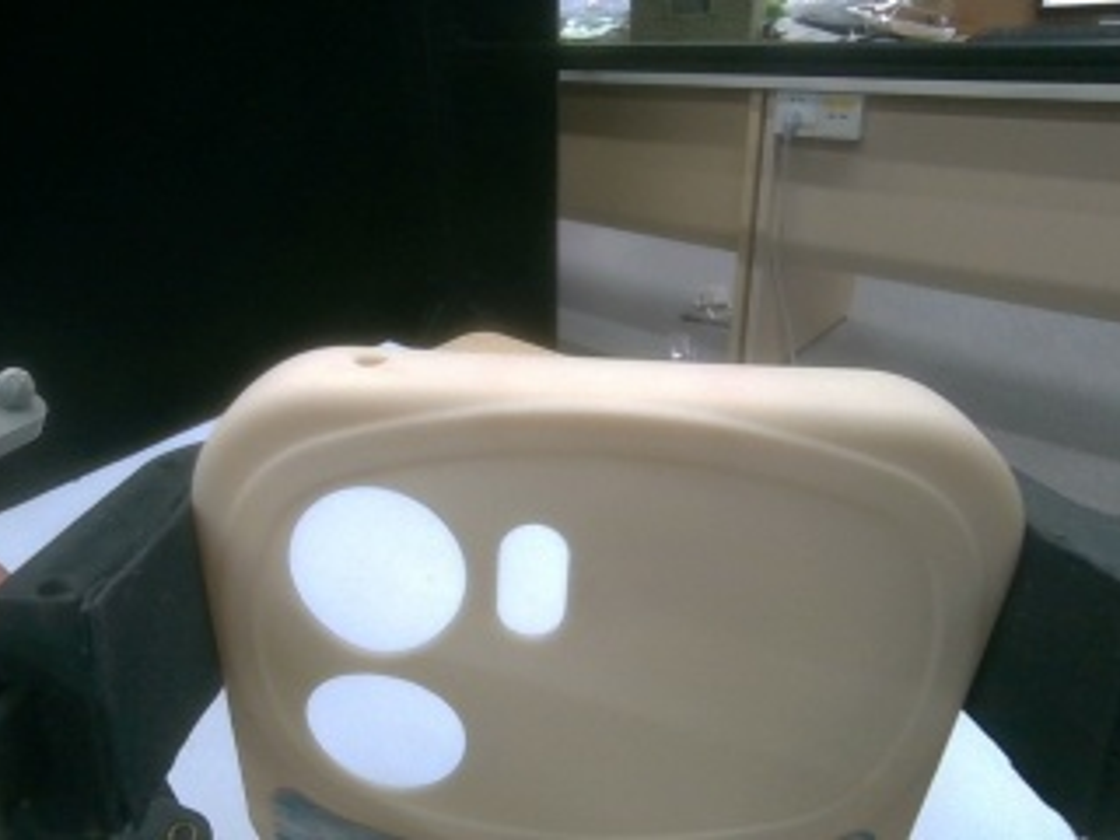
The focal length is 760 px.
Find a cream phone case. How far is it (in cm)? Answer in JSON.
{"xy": [607, 586], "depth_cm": 7.7}
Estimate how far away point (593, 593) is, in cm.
7.7
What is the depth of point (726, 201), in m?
1.680
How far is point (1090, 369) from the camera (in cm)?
182.1
